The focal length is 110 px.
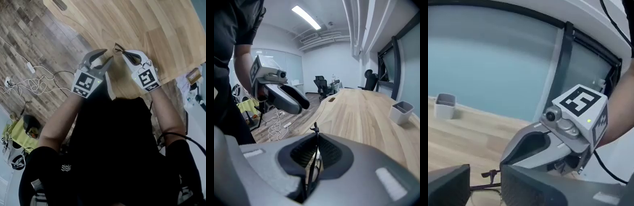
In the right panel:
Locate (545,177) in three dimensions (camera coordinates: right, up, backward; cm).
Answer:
(1.4, -5.0, -7.0)

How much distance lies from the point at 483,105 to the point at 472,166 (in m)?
0.959

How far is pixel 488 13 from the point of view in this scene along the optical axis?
959mm

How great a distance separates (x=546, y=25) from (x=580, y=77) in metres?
0.723

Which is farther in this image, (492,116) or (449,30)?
(449,30)

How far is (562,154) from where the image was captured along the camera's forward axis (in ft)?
0.522

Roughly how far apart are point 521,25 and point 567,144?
128.6cm

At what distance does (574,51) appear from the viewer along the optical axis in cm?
135.8

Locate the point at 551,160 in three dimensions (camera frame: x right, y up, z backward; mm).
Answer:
(34, -80, -153)

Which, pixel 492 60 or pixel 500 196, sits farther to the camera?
pixel 492 60

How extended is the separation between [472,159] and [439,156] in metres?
0.082

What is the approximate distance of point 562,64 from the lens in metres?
1.185

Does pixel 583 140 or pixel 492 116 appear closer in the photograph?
pixel 583 140

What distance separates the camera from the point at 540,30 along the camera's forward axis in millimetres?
1162

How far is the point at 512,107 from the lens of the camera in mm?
1180

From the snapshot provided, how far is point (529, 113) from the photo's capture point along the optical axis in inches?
49.28

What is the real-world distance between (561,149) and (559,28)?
1.424m

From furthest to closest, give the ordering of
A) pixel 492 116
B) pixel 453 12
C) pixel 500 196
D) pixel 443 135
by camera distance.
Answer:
pixel 453 12
pixel 492 116
pixel 443 135
pixel 500 196

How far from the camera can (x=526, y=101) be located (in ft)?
3.994

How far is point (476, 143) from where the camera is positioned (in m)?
0.299

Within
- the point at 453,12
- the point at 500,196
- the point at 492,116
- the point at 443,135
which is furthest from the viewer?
the point at 453,12

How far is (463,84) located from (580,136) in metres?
1.133

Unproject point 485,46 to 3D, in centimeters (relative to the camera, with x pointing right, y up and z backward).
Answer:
(-41.7, 60.0, -100.2)
